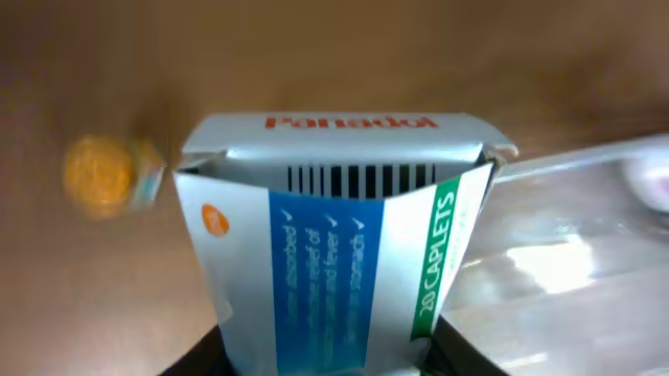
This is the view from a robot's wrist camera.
> what depth is the point at (595, 290) at
29.1 cm.
> what depth is the point at (139, 314) at
25.8 cm.
> what depth is the point at (493, 334) at
28.6 cm.
> what depth is the point at (332, 254) at
5.3 cm.
> what depth is the point at (124, 26) at
24.5 cm.
